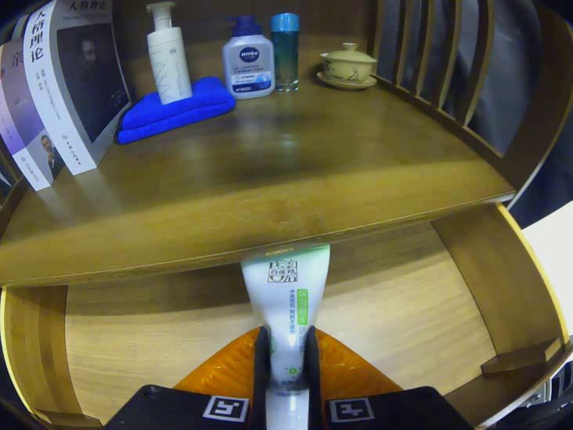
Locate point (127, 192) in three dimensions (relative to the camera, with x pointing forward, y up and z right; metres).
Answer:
(0.177, 0.023, -0.127)

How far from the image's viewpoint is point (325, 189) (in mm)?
171

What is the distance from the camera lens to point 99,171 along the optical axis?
0.202 metres

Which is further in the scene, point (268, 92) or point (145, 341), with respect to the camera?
point (268, 92)

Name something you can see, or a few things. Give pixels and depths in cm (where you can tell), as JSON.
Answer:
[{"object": "countertop", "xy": [257, 196], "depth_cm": 16.8}, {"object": "saucer", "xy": [350, 84], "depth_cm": 30.6}, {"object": "blue cap", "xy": [246, 28]}]

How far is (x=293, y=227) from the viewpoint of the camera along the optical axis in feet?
0.488

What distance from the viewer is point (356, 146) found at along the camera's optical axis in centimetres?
21.3

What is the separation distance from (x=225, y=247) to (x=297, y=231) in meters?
0.042

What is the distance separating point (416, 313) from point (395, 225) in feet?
0.412

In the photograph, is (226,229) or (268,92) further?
(268,92)

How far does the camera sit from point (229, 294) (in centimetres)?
23.0

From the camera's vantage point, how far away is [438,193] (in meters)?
0.167

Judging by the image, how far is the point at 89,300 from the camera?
8.55 inches

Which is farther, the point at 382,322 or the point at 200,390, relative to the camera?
the point at 382,322

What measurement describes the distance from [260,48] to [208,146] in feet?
0.518

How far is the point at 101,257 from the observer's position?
0.134 metres

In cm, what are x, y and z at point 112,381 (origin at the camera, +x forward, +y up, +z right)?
(15.5, -18.5, -17.9)

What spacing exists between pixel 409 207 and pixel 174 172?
0.178 m
